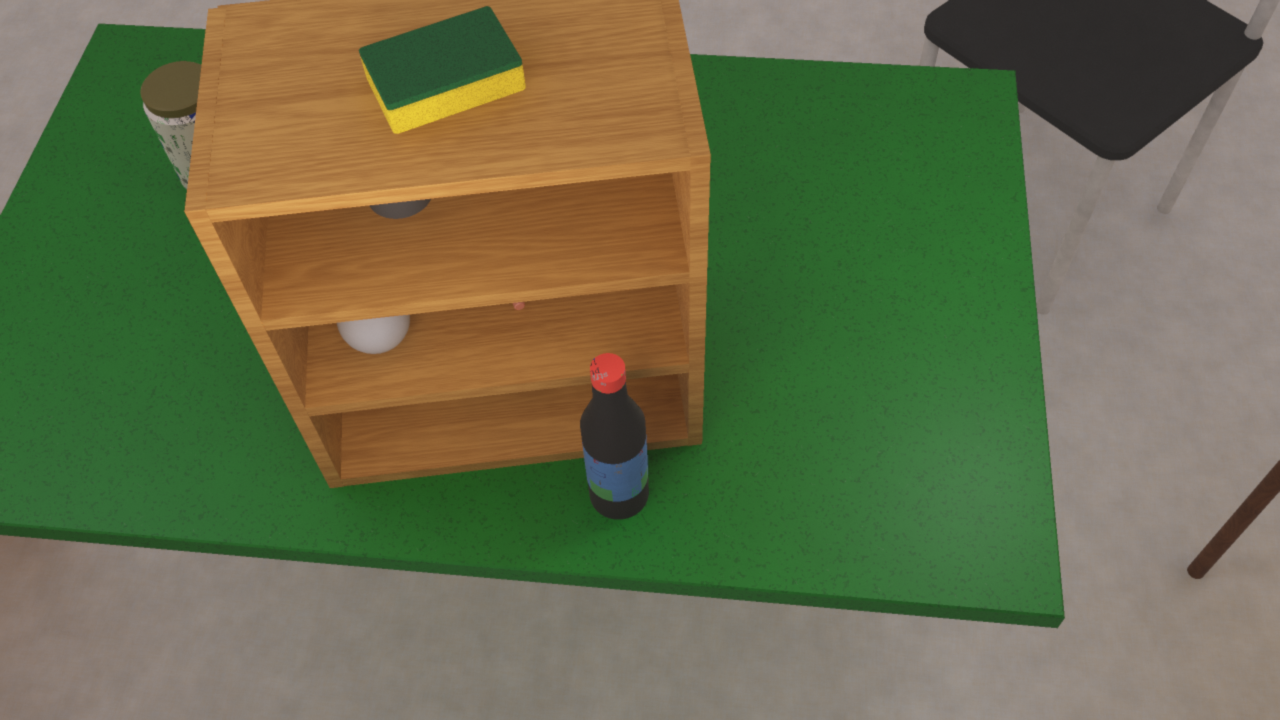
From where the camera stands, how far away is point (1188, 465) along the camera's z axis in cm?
214.5

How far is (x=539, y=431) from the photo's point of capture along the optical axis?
124.5cm

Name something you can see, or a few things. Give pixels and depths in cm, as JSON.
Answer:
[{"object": "sponge", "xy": [442, 69], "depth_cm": 90.1}]

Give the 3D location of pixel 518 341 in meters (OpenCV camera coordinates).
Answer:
(-0.114, -0.017, 1.139)

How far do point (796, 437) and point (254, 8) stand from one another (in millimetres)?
655

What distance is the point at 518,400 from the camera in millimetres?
1266

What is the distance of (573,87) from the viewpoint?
0.931m

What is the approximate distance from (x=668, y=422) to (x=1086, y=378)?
1285mm

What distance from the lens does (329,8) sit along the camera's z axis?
98.9 cm

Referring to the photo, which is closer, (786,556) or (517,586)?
(786,556)

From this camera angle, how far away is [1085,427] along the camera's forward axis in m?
2.193

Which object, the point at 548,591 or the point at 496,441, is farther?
the point at 548,591

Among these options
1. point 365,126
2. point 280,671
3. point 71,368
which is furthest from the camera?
point 280,671

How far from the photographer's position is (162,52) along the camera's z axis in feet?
5.236

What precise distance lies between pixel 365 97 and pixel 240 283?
17.5 cm

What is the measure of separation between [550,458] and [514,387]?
14.3 cm

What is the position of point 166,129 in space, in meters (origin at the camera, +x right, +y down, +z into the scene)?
(-0.530, -0.258, 1.355)

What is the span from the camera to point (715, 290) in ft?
4.447
